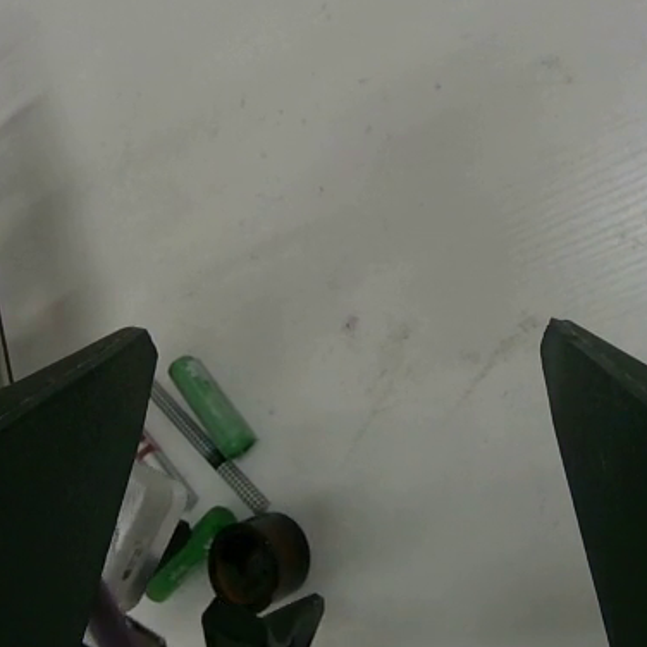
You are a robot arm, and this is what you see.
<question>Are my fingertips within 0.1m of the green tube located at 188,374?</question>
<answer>nope</answer>
